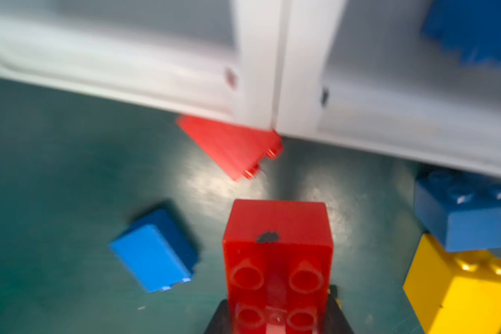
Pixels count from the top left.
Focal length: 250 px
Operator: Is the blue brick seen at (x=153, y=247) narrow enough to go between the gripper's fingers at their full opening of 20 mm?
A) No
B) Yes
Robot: A
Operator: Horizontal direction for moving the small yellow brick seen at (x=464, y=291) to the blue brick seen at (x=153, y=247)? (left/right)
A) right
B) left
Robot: B
